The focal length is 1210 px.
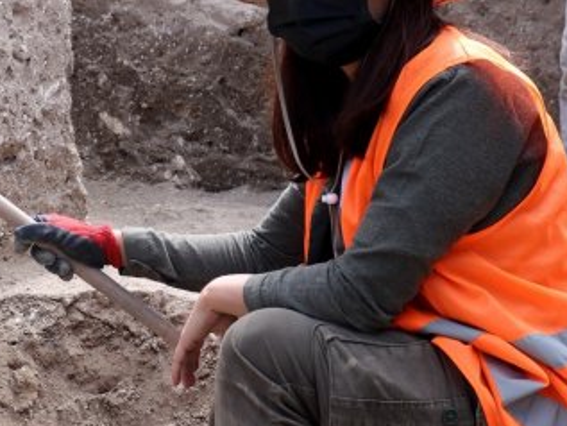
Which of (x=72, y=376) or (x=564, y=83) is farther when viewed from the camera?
(x=564, y=83)

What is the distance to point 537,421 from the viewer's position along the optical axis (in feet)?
6.59

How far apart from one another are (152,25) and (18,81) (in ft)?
4.80

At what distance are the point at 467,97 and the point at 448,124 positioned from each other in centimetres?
6

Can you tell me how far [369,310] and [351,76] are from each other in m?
0.50

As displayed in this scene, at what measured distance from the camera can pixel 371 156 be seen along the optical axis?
2.10 meters

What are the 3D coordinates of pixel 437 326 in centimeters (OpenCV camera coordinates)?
(26, 19, 206)

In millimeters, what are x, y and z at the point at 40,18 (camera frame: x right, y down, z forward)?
(-762, -607, 3800)

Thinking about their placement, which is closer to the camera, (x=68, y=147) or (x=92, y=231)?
(x=92, y=231)

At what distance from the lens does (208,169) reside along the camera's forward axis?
16.9 feet

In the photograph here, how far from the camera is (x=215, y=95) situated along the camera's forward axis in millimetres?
5116

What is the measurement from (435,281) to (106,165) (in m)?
3.16

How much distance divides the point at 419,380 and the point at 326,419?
167mm

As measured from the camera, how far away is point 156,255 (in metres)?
2.52

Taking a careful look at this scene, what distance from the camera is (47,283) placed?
10.7 feet

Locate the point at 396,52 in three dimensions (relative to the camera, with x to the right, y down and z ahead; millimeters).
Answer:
(193, -275, 2114)

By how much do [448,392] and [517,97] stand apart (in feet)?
1.65

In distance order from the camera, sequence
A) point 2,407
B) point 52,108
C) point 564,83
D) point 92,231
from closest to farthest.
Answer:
point 92,231
point 2,407
point 52,108
point 564,83

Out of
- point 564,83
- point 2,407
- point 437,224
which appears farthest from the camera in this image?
point 564,83

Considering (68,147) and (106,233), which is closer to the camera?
(106,233)

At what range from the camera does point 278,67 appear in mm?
2372

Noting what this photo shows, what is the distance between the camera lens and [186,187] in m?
5.08

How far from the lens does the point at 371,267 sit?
1.99 meters
